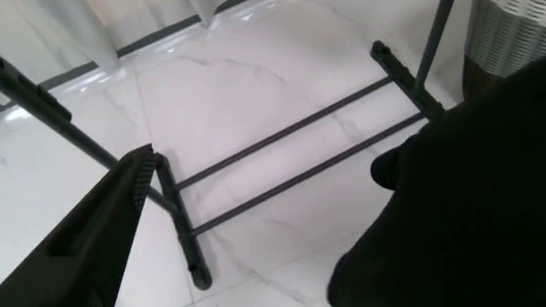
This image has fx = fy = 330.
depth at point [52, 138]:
106.7 centimetres
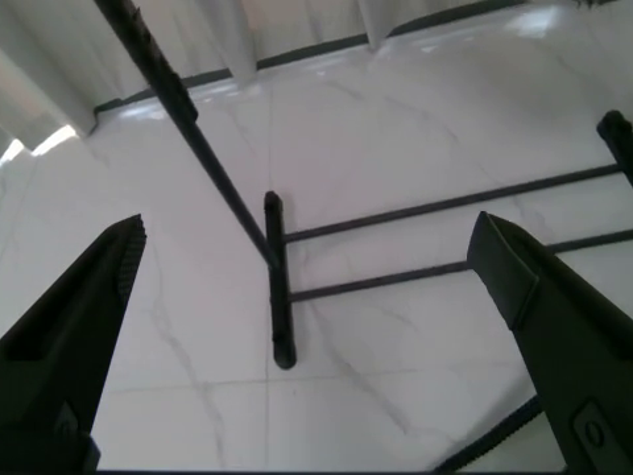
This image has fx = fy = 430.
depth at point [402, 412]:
73.6 centimetres
